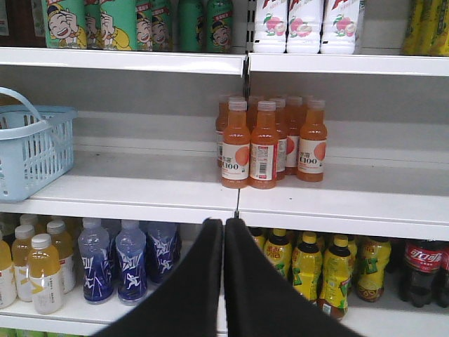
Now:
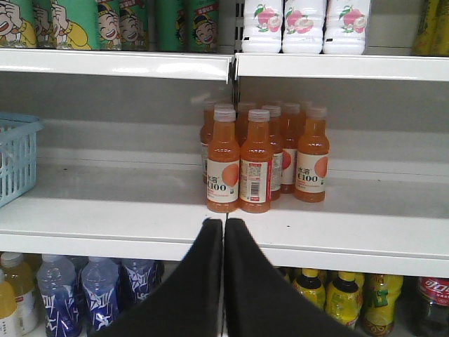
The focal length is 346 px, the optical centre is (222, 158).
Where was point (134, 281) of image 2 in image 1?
[158, 249]
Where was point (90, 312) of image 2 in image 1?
[122, 273]
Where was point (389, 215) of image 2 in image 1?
[377, 192]
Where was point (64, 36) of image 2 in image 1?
[111, 40]
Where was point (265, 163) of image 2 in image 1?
[271, 146]
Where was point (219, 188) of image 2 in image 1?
[232, 167]
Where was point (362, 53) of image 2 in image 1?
[353, 53]
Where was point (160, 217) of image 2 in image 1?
[183, 191]
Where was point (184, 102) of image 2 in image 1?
[201, 96]
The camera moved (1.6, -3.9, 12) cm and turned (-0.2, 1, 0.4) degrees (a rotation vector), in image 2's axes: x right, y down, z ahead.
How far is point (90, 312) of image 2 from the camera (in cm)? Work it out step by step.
Same point in image 1: (122, 273)
Lens distortion: small
Without the rotation = (122, 273) rotated by (0.2, -1, -0.4) degrees = (116, 273)
Shift in y = 273 - 312 = -39 px
Pixels from centre = 273 - 158 = 115 px
Depth = (focal length * move down - pixels from centre * move ahead) / shift = (346 * (-3.9) - 115 * 12) / (-39) = (-1349.4 - 1380) / (-39) = -2729.4 / (-39) = 70.0 cm
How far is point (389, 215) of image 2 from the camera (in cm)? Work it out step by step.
Same point in image 1: (377, 192)
Lens distortion: small
Without the rotation = (377, 192) rotated by (0.2, -1, -0.4) degrees = (370, 189)
Shift in y = 189 - 215 = -26 px
Pixels from centre = 189 - 158 = 31 px
Depth = (focal length * move down - pixels from centre * move ahead) / shift = (346 * (-3.9) - 31 * 12) / (-26) = (-1349.4 - 372) / (-26) = -1721.4 / (-26) = 66.2 cm
